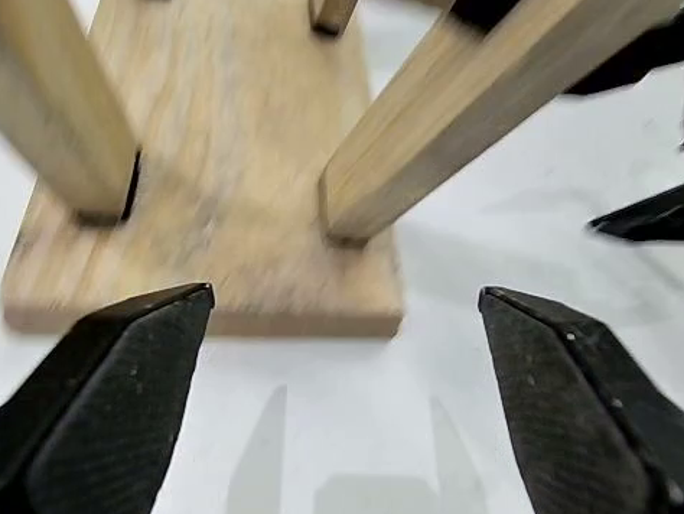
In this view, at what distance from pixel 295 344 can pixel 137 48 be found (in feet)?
0.489

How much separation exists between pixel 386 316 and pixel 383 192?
0.051 m

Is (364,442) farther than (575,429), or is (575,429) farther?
(364,442)

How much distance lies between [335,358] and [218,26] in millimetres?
172

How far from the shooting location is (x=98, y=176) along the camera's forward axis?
138 mm

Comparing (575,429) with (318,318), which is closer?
(575,429)

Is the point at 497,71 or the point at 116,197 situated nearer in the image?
the point at 497,71

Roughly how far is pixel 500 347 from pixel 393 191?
6.8 centimetres

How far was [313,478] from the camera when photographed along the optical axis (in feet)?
0.482

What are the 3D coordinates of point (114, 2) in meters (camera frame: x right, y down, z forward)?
(-0.105, -0.118, 0.214)

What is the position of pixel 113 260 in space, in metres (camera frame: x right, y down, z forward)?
(-0.077, 0.001, 0.150)

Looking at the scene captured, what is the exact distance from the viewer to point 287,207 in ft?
0.586

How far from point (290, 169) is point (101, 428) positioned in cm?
14.2

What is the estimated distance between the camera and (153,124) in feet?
0.601

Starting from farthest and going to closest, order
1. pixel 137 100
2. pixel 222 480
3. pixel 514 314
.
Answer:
pixel 137 100, pixel 222 480, pixel 514 314

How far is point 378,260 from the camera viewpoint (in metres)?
0.177

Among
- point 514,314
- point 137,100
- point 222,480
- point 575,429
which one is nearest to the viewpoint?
point 575,429

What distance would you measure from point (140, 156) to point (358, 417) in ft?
0.426

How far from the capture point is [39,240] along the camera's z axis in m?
0.148

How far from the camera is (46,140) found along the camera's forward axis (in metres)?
0.119

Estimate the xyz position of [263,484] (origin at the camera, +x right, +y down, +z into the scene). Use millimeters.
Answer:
(-26, 75, 142)

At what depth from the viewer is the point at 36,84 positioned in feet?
0.330

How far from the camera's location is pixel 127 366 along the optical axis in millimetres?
67
